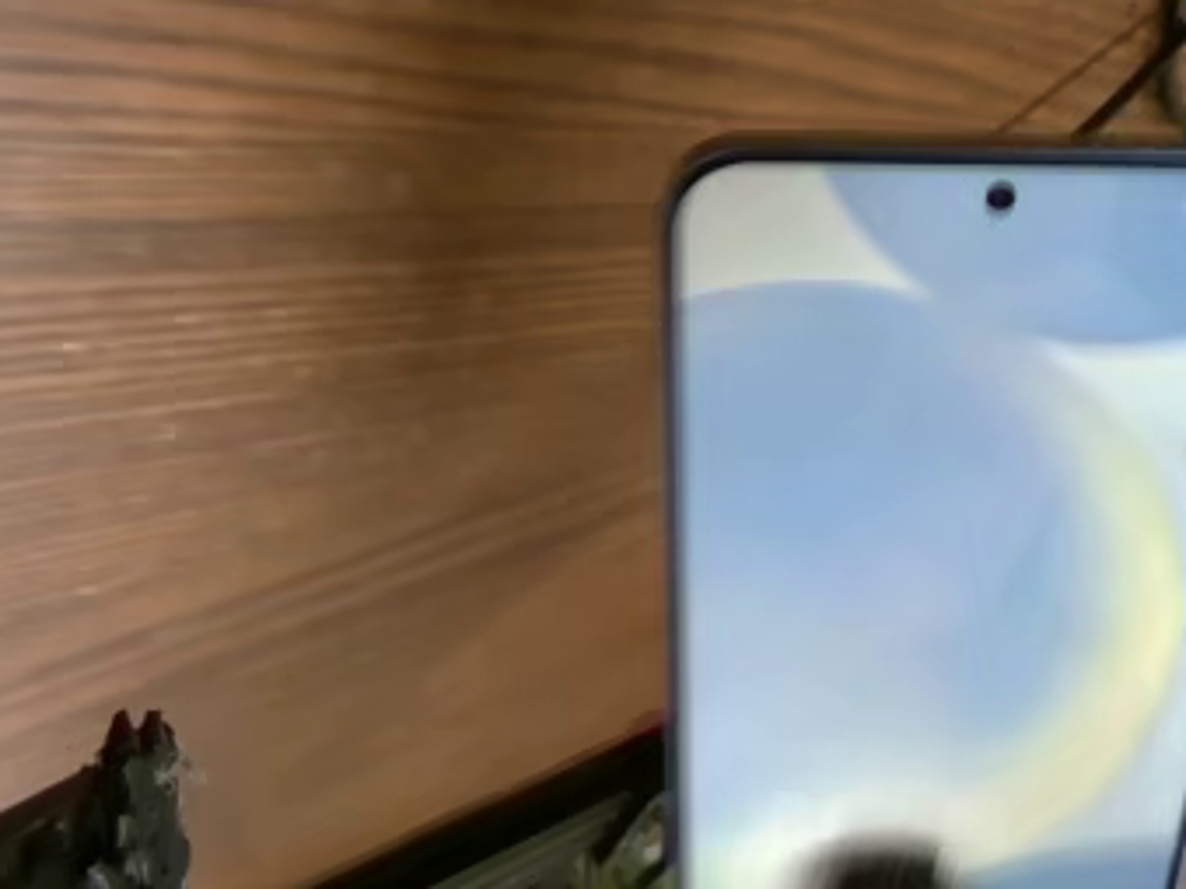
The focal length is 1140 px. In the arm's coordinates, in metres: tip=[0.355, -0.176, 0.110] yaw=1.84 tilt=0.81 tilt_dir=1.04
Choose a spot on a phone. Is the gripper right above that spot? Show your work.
Phone: pixel (995, 330)
Where the gripper would land: (185, 27)
Gap right in the picture ~ 0.058 m
Gap up in the picture ~ -0.006 m
Picture right, in the arm's axes = (cos(yaw), sin(yaw)) = (cos(1.84), sin(1.84)) = (-0.266, 0.964)
Picture up, in the arm's axes = (-sin(yaw), cos(yaw)) = (-0.964, -0.266)
Move = gap right * picture right + gap up * picture up = 0.058 * (-0.266, 0.964) + (-0.006) * (-0.964, -0.266) = (-0.010, 0.058) m
New position = tip + move = (0.355, -0.176) + (-0.010, 0.058) = (0.345, -0.118) m
Length of the move = sqrt((-0.010)**2 + 0.058**2) = 0.059 m
Lined up (within 0.02 m)? 0.059 >= 0.02, so no
